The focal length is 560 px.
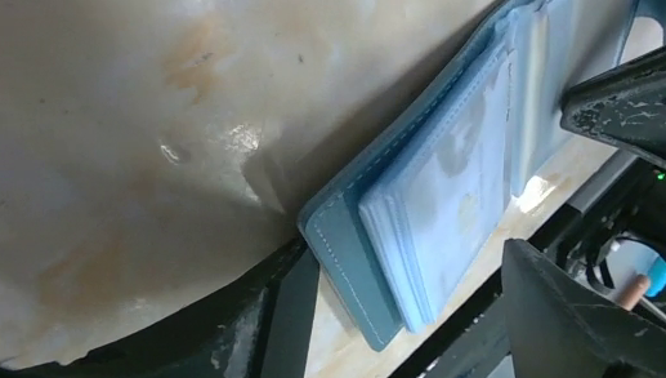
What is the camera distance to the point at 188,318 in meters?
0.094

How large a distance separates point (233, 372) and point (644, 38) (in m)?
0.245

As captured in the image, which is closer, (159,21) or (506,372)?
(159,21)

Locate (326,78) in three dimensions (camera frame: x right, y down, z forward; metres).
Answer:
(-0.001, -0.024, 0.122)

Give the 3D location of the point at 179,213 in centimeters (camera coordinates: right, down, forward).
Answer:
(-3.0, 0.5, 11.7)

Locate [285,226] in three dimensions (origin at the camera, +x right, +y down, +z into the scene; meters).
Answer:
(-0.011, 0.009, 0.143)

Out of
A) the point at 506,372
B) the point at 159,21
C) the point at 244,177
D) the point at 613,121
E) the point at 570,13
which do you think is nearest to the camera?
the point at 159,21

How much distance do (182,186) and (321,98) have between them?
0.035 meters

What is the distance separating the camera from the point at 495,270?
29.1cm

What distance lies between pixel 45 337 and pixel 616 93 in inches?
6.86

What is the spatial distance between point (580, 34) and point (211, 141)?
0.130 meters

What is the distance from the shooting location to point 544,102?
0.612 ft

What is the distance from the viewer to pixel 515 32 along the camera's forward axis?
148 millimetres

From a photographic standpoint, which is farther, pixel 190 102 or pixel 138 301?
pixel 138 301

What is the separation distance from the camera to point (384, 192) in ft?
0.440

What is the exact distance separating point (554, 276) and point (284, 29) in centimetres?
7.2

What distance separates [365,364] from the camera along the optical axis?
0.780 feet

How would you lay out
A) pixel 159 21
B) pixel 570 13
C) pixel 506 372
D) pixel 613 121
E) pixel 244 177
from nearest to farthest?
pixel 159 21 → pixel 244 177 → pixel 570 13 → pixel 613 121 → pixel 506 372

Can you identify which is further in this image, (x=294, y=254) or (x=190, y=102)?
(x=294, y=254)

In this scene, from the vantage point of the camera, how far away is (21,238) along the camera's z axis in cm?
9.7

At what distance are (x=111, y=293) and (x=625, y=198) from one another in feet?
1.169

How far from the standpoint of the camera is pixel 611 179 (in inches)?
13.96

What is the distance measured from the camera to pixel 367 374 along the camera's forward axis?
246mm
